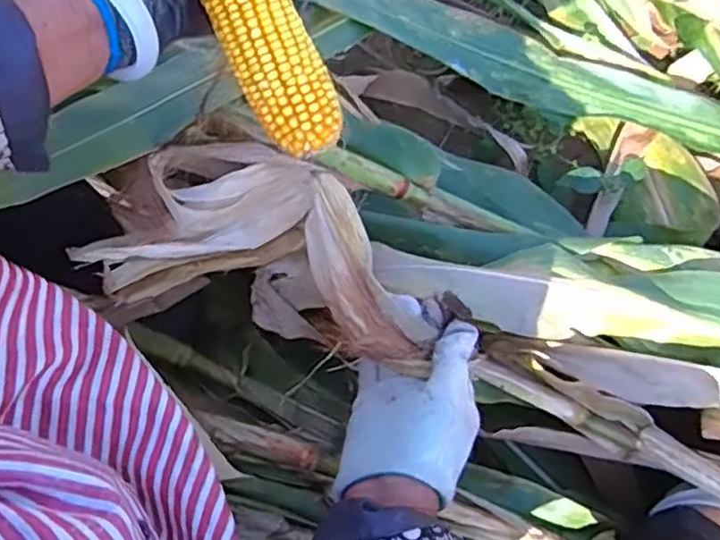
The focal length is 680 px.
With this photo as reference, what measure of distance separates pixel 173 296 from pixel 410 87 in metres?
0.400

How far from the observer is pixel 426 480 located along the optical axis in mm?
375

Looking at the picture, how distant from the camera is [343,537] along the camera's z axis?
1.185 ft

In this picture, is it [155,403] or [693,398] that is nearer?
[155,403]

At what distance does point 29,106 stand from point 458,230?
36.4 centimetres

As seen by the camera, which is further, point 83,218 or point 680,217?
point 680,217

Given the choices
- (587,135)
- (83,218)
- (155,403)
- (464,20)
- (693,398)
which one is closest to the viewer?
(155,403)

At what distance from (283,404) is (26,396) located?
27.9cm

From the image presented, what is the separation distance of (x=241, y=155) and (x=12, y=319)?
0.728ft

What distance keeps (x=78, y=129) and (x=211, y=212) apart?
114 mm

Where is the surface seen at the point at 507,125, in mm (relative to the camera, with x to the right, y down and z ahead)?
(177, -174, 821)

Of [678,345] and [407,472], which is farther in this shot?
[678,345]

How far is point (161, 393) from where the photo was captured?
42.3 cm

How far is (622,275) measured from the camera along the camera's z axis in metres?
0.610

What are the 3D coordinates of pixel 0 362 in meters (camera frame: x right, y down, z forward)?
(-0.210, 0.054, 0.387)

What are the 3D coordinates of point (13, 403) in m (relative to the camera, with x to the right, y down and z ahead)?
(-0.202, 0.078, 0.387)

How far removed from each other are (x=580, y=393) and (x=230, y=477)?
31.2 cm

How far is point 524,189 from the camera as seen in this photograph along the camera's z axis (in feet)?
2.308

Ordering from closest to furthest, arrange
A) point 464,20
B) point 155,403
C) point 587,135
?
point 155,403 → point 464,20 → point 587,135

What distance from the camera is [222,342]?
2.354ft

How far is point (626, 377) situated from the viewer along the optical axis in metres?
0.599

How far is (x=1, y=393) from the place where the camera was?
0.382 meters

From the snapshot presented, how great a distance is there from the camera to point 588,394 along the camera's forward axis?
59.9 cm
